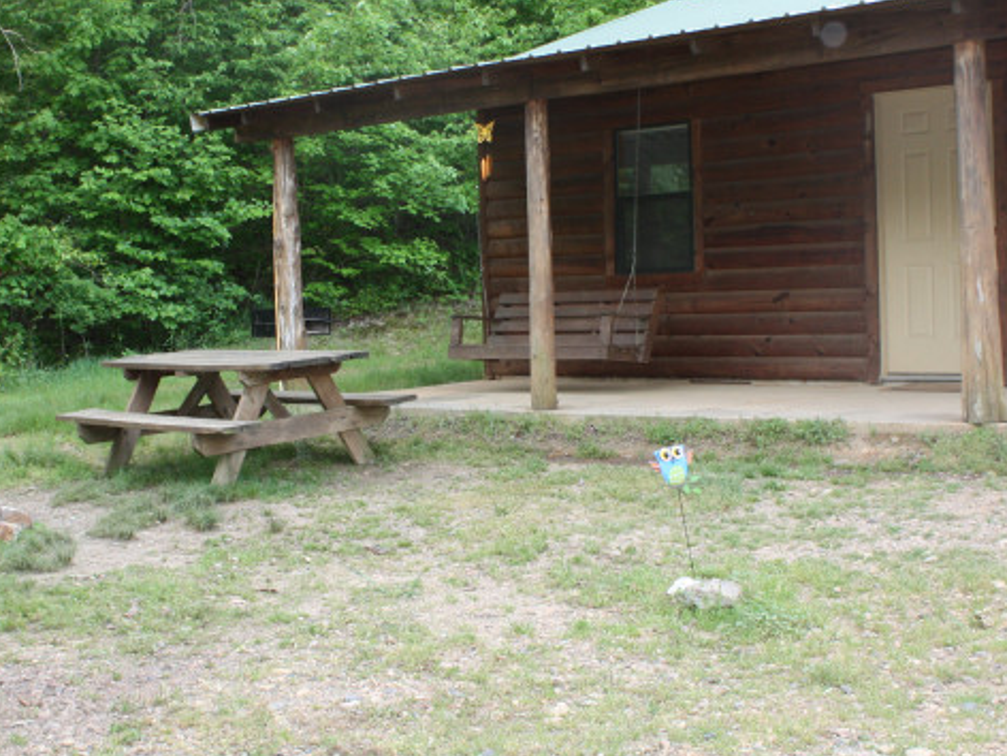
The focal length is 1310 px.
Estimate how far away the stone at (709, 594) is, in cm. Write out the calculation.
Opposite edges: (666, 591), (742, 595)
True span ≈ 25.7 cm
Apparent span = √((742 − 666)² + (595 − 591)²) = 76 px
Distance from the camera = focal length × true span ÷ apparent span = 1310 × 25.7 ÷ 76 = 443.0 cm
